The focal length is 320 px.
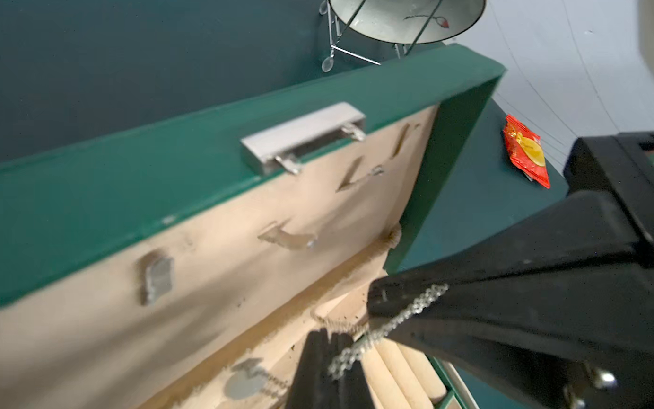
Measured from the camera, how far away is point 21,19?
10.33 inches

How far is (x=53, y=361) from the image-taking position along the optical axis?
0.287 feet

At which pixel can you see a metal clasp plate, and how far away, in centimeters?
[304, 137], 7.9 centimeters

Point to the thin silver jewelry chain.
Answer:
(388, 326)

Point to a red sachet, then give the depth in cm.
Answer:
[526, 149], 52.4 cm

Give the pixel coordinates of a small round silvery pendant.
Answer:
(243,383)

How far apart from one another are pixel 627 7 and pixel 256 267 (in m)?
0.666

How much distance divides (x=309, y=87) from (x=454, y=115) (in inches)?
3.93

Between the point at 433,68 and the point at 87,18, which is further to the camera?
the point at 87,18

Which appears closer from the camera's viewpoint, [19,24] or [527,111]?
[19,24]

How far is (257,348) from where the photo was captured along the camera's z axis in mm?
167

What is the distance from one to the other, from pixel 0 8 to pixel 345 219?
0.341 m

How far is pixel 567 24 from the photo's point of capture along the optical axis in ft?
1.689

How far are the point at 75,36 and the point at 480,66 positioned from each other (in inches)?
13.29

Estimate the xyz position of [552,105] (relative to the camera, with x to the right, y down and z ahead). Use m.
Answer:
(0.425, -0.174, 0.575)

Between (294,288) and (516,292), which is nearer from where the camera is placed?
(516,292)

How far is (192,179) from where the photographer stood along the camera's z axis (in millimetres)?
67

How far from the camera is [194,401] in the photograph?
15.5cm

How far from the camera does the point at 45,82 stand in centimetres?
25.2

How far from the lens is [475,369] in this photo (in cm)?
11.1

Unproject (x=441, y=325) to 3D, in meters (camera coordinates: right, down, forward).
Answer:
(0.035, 0.035, 0.101)
